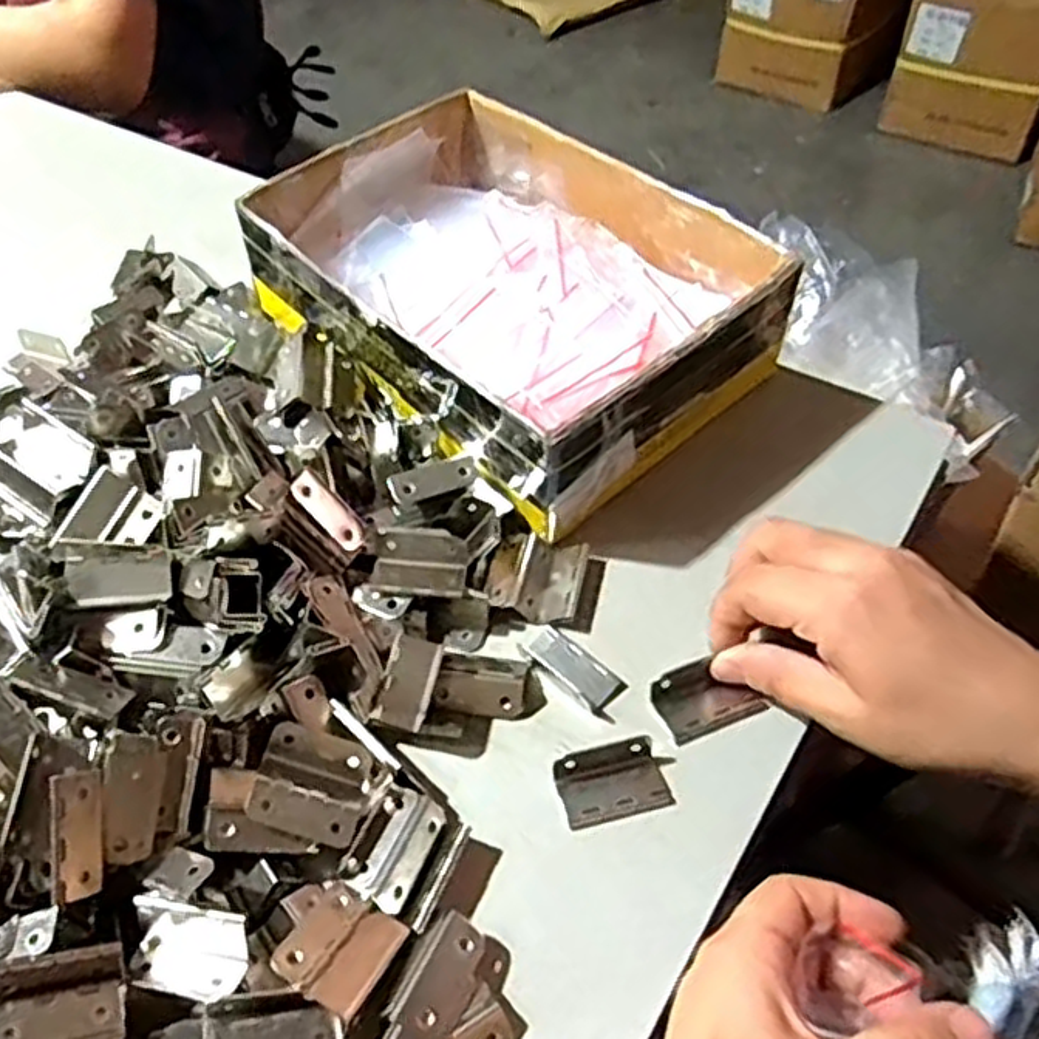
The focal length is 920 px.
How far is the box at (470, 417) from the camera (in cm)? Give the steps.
Opposite edges: (365, 131), (690, 439)
True size ≈ 24.1 cm
Size in pixels = √((690 − 365)² + (439 − 131)²) = 448 px
Depth = focal length × true size ÷ size in pixels = 920 × 24.1 ÷ 448 = 49.5 cm
